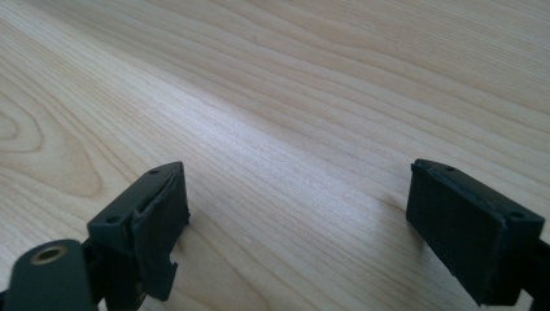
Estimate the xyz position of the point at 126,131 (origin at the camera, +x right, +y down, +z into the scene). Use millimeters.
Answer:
(-64, -10, 121)

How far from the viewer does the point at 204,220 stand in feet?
0.339

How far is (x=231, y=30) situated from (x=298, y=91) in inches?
2.16

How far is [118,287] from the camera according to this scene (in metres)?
0.061

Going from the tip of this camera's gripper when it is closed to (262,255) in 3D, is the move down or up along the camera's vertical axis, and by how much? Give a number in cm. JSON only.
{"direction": "down", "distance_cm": 2.8}

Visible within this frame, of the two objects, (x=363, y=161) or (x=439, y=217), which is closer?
(x=439, y=217)

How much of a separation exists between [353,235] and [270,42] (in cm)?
10.4

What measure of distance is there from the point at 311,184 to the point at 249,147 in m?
0.030

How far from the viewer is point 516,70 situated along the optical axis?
0.137 metres

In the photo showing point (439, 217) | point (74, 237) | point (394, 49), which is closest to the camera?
point (439, 217)

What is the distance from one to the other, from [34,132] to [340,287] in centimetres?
13.8

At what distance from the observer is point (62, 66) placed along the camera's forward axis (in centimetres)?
13.9

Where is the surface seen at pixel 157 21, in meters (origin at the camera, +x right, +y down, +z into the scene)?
(-0.065, -0.074, 0.155)

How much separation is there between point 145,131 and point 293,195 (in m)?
0.069

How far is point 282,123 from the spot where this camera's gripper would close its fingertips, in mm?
24

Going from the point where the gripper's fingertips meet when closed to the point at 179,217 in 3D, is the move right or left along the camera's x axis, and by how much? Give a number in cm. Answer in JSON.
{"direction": "left", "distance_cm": 3.7}

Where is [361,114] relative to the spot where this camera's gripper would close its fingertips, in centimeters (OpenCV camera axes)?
(3.0, -2.5, 1.3)

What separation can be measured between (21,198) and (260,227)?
0.091 meters

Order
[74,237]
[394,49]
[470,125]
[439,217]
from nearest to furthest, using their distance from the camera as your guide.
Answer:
[439,217]
[74,237]
[470,125]
[394,49]

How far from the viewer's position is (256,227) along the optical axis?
0.102 m

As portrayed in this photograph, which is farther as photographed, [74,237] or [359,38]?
[359,38]

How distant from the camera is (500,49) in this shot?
14.3 centimetres

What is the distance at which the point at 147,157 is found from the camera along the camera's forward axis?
114 millimetres

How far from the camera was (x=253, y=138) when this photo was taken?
120 millimetres

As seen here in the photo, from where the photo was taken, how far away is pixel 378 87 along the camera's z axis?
132 mm

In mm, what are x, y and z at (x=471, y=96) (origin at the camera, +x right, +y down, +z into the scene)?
(91, -27, 130)

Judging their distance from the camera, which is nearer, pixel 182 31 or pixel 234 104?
pixel 234 104
